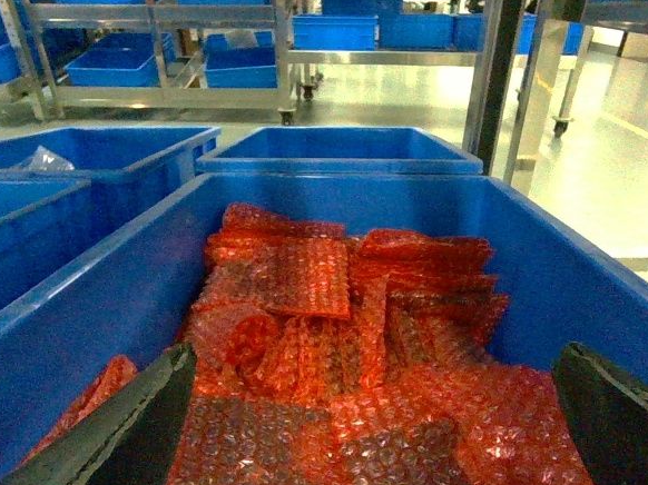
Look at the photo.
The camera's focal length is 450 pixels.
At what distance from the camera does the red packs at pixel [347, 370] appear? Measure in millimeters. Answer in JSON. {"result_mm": 314}
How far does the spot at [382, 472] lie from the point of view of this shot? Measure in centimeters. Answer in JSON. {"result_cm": 22.1}
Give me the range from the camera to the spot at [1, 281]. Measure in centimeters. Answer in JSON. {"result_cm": 37.7}
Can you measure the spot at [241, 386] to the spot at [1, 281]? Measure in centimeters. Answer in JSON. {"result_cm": 24.6}
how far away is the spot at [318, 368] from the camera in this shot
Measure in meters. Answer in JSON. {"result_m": 0.316}
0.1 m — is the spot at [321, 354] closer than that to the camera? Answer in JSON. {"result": false}
